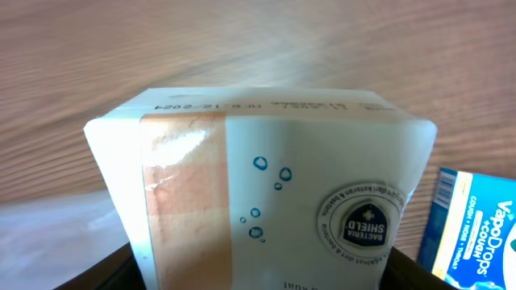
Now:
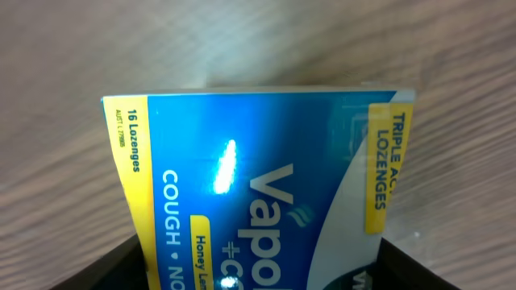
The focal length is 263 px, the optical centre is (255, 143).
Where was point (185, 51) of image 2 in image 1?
[448, 123]
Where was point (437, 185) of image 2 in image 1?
out of view
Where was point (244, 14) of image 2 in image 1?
[485, 116]
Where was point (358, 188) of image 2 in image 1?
out of view
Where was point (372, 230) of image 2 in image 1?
moved
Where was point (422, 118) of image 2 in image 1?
out of view
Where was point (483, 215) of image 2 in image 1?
out of view
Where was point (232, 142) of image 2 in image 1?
out of view
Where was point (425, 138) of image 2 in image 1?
out of view
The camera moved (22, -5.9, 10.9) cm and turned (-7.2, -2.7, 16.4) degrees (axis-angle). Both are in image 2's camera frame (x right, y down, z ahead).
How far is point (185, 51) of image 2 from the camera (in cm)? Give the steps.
Same point in image 1: (448, 123)
Lens distortion: small
Without the rotation = (448, 123) rotated by (7.2, 2.7, -16.4) degrees = (455, 29)
Parallax in x = 455 - 185 = 270 px
Pixels from centre = 455 - 255 = 200 px
Depth = (focal length * move right - pixels from centre * move ahead) / parallax = (263 * 22 - 200 * 10.9) / 270 = (5786 - 2180) / 270 = 3606 / 270 = 13.4 cm
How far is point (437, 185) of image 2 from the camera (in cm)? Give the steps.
Same point in image 1: out of view, so can't triangulate
Depth ≈ 14.1 cm
